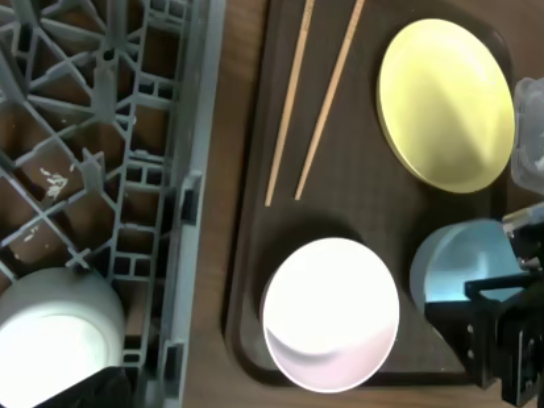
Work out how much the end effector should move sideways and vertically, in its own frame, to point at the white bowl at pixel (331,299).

0.1 inches to the right; 5.7 inches down.

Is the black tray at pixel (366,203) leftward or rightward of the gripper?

Right.

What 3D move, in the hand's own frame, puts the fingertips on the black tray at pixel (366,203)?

1.4 inches to the right; 3.2 inches down; 12.3 inches forward.

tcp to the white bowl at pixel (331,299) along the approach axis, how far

Roughly 9.6 inches.

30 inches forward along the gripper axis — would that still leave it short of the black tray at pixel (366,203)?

No.

